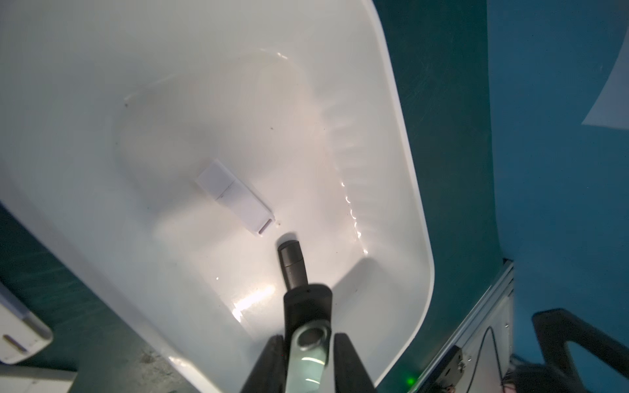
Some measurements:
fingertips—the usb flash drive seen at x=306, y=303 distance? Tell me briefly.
Around 20 mm to the usb flash drive seen at x=306, y=303.

